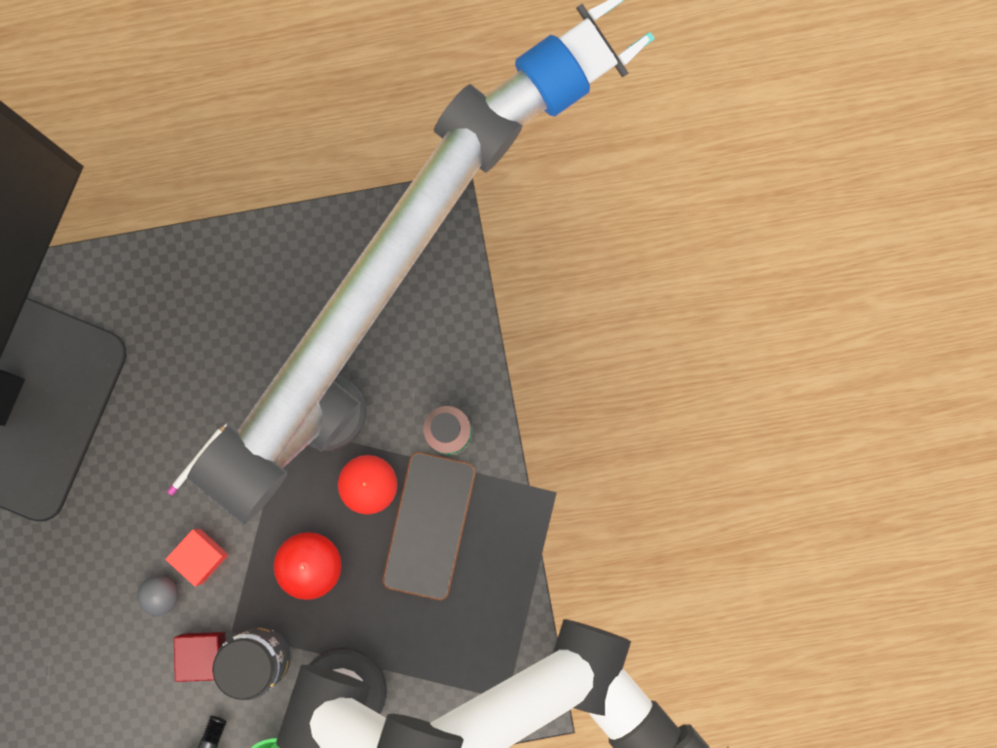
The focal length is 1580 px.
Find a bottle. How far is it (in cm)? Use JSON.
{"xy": [448, 430], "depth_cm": 158.7}
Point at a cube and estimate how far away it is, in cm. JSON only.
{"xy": [196, 655], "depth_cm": 165.8}
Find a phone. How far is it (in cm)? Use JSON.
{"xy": [428, 526], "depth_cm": 170.5}
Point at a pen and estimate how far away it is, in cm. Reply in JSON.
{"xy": [184, 472], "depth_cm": 171.2}
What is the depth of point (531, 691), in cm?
147.0
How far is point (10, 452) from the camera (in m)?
1.712
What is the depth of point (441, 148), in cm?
160.5
